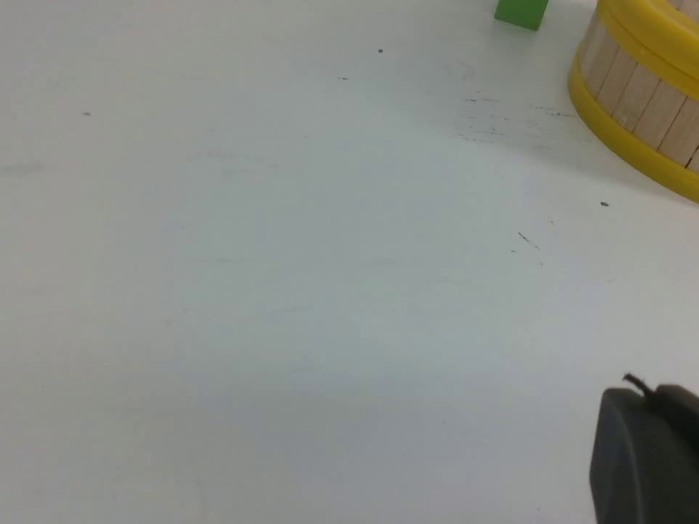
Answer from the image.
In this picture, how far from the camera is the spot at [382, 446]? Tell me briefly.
Looking through the camera, the spot at [382, 446] is about 237 mm away.
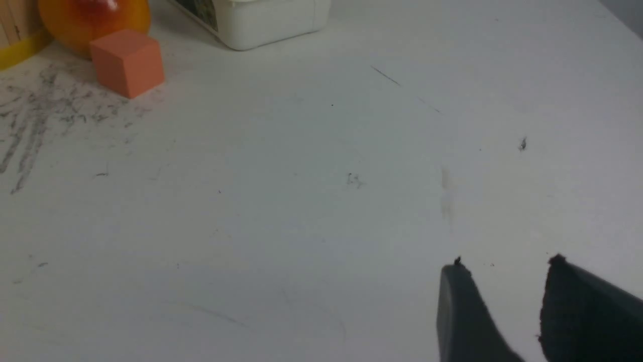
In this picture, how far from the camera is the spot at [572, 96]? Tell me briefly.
Looking through the camera, the spot at [572, 96] is about 396 mm away.
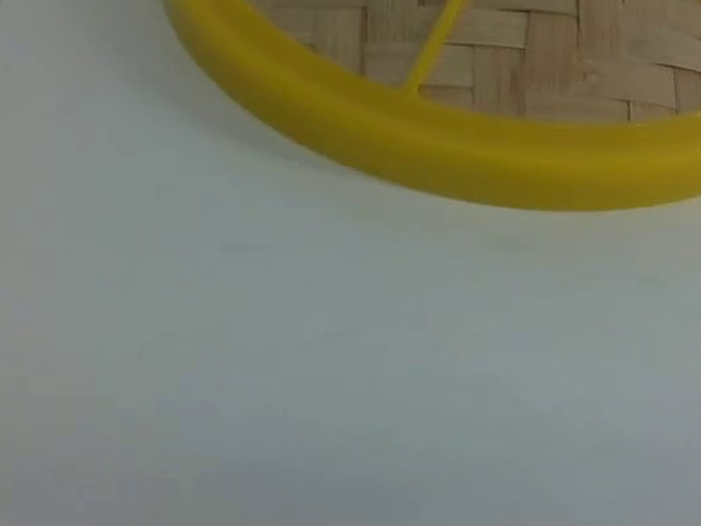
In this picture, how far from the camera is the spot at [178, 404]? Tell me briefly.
Looking through the camera, the spot at [178, 404] is about 266 mm away.
